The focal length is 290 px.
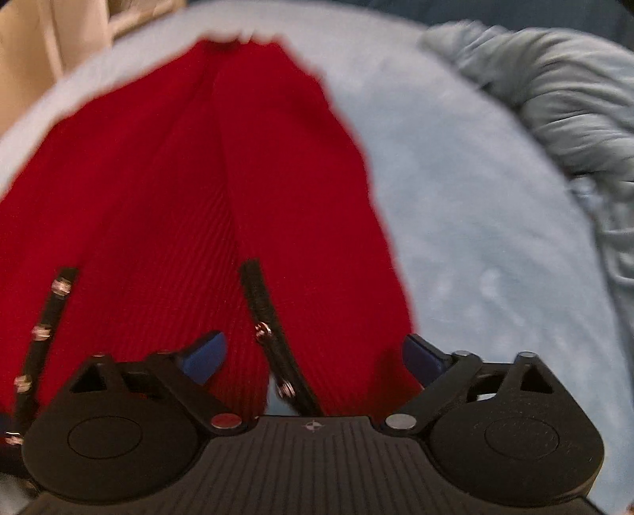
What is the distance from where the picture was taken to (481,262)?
251 millimetres

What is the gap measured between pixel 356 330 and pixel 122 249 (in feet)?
0.547

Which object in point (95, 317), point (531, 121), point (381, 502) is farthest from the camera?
point (531, 121)

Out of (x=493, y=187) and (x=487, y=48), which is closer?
(x=493, y=187)

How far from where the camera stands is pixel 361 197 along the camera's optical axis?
0.813ft

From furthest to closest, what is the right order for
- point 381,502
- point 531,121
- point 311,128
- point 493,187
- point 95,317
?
point 531,121
point 493,187
point 311,128
point 95,317
point 381,502

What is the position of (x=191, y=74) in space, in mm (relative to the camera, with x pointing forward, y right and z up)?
(305, -160, 251)

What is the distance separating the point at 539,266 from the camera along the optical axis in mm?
261

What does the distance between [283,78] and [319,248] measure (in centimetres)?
23.0

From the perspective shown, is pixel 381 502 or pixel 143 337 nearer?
pixel 381 502

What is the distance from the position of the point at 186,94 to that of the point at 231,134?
107mm

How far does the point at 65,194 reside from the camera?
0.191 meters

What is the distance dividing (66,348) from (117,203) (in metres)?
0.119

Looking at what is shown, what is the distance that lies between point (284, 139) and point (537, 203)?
1.139 ft

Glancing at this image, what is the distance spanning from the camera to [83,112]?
0.823ft

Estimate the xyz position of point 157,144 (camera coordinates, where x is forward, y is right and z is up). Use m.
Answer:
(0.233, -0.146, 0.113)

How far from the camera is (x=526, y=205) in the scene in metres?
0.313

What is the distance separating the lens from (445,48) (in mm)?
599

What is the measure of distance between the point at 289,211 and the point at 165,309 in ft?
0.379

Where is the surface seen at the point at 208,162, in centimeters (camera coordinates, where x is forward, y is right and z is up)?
(23.2, -9.0, 8.8)

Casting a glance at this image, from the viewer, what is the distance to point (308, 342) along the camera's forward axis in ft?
0.579

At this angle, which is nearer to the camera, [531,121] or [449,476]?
[449,476]

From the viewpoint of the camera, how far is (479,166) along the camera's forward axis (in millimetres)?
338
